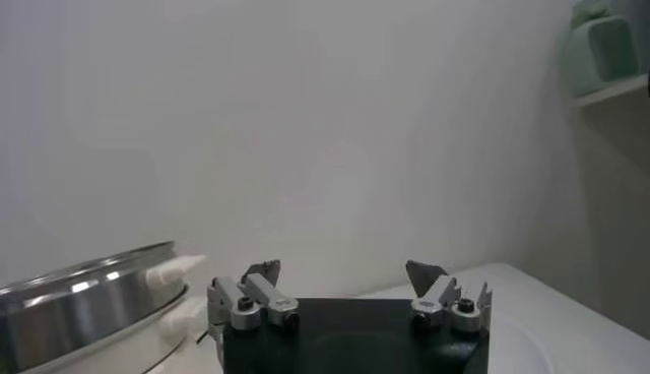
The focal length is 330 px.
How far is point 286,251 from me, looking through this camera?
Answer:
68.2 centimeters
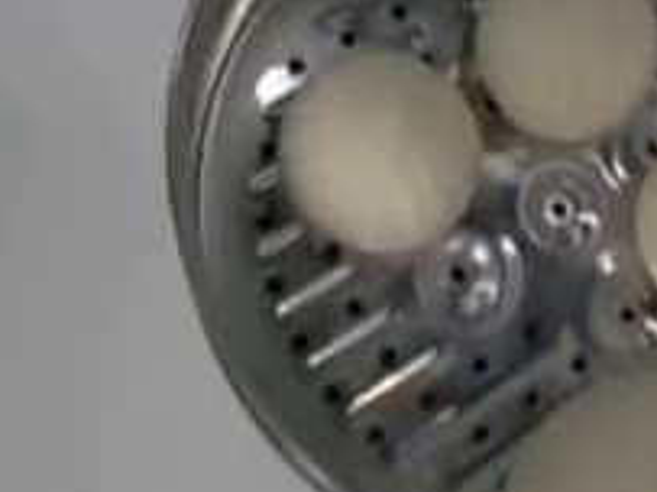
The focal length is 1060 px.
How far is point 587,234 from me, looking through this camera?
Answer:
43.0 centimeters
